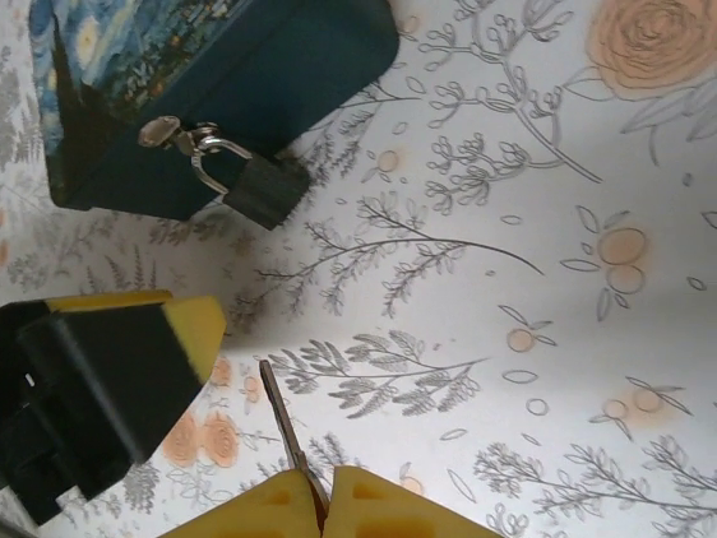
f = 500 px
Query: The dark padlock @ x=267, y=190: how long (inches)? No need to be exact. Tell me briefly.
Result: Estimated 2 in.
